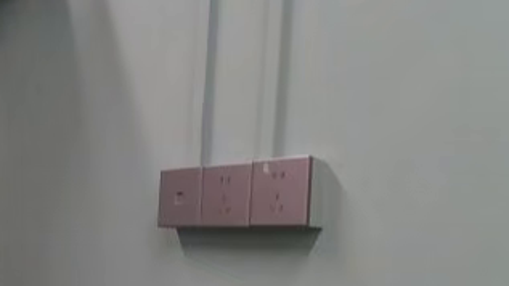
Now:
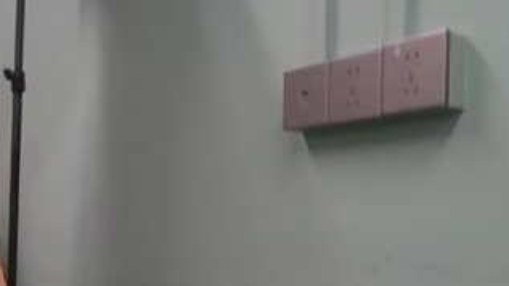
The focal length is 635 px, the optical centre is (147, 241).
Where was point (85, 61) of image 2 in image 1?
out of view
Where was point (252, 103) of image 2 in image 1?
[129, 194]
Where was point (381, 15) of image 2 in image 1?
[252, 130]
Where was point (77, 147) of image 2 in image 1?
out of view
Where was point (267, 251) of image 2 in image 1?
out of view
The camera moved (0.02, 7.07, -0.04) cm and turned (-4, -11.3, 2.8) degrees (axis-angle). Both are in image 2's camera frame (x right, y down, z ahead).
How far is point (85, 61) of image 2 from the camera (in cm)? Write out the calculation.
Match in image 1: out of view, so can't triangulate
Depth ≈ 154.1 cm
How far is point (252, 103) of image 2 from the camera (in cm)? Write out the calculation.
Match in image 1: (129, 194)
Lens distortion: small
Corrected for the turn = (129, 194) rotated by (4, 11.3, -2.8) degrees = (252, 146)
Parallax in y = 146 - 103 = 43 px
Pixels from centre = 146 - 241 = -95 px
Depth = (focal length · move down - pixels from centre · move ahead) / parallax = (635 · 7.07 - (-95) · (-0.04)) / 43 = (4489.45 - 3.8) / 43 = 4485.65 / 43 = 104.3 cm
